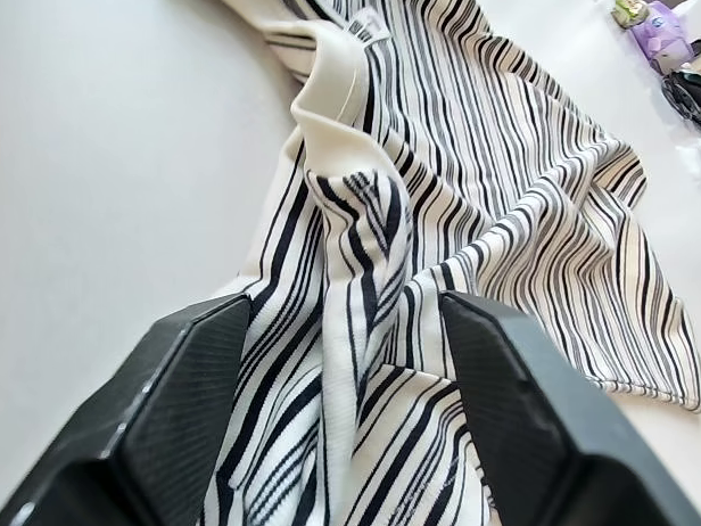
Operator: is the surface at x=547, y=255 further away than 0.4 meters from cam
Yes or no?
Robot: no
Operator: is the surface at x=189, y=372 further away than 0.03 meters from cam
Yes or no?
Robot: yes
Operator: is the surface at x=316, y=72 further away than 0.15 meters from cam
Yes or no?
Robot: no
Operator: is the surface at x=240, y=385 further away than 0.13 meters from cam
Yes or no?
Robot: no
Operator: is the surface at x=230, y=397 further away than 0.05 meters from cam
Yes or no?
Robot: yes
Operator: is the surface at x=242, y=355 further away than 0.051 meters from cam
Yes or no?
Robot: yes
